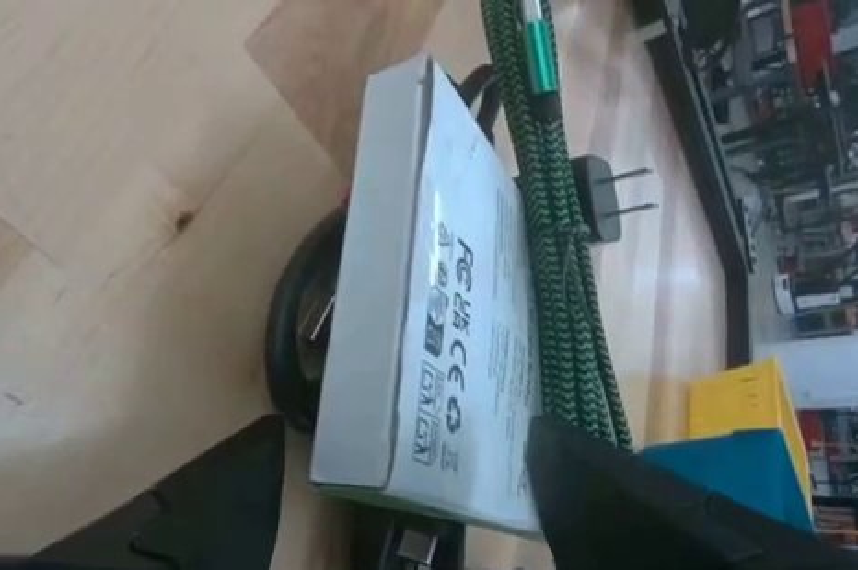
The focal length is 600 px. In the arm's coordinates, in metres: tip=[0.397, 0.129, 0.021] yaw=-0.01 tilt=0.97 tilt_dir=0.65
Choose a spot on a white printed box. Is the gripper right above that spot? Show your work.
White printed box: at (433, 313)
Where the gripper would land: (409, 436)
Offset right in the picture: about -0.005 m, ignoring height (the point only appears right of the landing spot because of the viewpoint)
Offset up in the picture: about 0.021 m
Picture right, in the arm's axes = (cos(yaw), sin(yaw)) = (cos(-0.01), sin(-0.01)) = (1.000, -0.010)
Picture up, in the arm's axes = (-sin(yaw), cos(yaw)) = (0.010, 1.000)
Move = offset right * picture right + offset up * picture up = -0.005 * (1.000, -0.010) + 0.021 * (0.010, 1.000) = (-0.005, 0.021) m
New position = tip + move = (0.397, 0.129) + (-0.005, 0.021) = (0.392, 0.150) m
Distance to move = sqrt((-0.005)^2 + 0.021^2) = 0.022 m
Lined up (within 0.02 m)? 0.022 >= 0.02, so no
